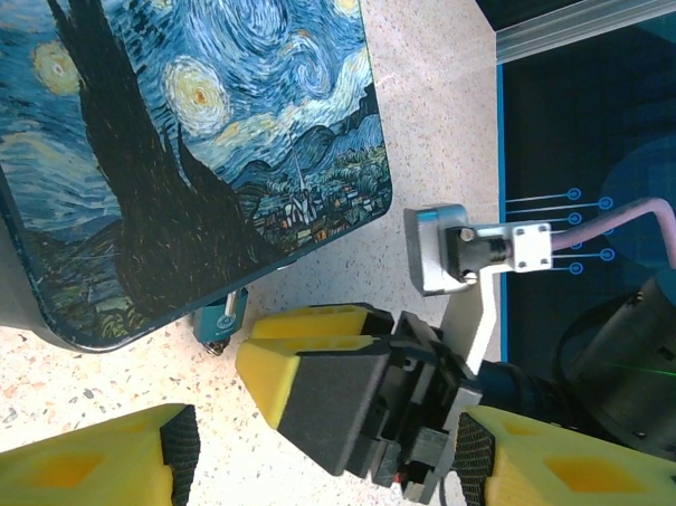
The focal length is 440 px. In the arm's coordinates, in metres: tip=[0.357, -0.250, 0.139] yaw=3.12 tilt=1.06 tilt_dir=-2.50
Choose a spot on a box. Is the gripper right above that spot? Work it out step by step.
Box: at (186, 146)
Spot straight below the gripper: (63, 373)
Error right in the image ≈ -0.003 m
Error up in the image ≈ 0.073 m
Image right, in the arm's axes = (cos(yaw), sin(yaw)) = (cos(3.12), sin(3.12)) = (-1.000, 0.022)
Image up, in the arm's axes = (-sin(yaw), cos(yaw)) = (-0.022, -1.000)
Move = error right × image right + error up × image up = -0.003 × (-1.000, 0.022) + 0.073 × (-0.022, -1.000) = (0.001, -0.073) m
New position = tip + move = (0.357, -0.250) + (0.001, -0.073) = (0.358, -0.323) m
Distance to move = √(0.001² + (-0.073)²) = 0.073 m
Lined up (within 0.02 m)? 0.073 ≥ 0.02, so no
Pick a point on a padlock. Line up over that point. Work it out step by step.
Padlock: at (220, 320)
Spot straight below the gripper: (63, 373)
Error right in the image ≈ 0.063 m
Error up in the image ≈ 0.020 m
Image right, in the arm's axes = (cos(yaw), sin(yaw)) = (cos(3.12), sin(3.12)) = (-1.000, 0.022)
Image up, in the arm's axes = (-sin(yaw), cos(yaw)) = (-0.022, -1.000)
Move = error right × image right + error up × image up = 0.063 × (-1.000, 0.022) + 0.020 × (-0.022, -1.000) = (-0.063, -0.019) m
New position = tip + move = (0.357, -0.250) + (-0.063, -0.019) = (0.294, -0.269) m
Distance to move = √((-0.063)² + (-0.019)²) = 0.066 m
Lined up already (within 0.02 m)? 0.066 ≥ 0.02, so no
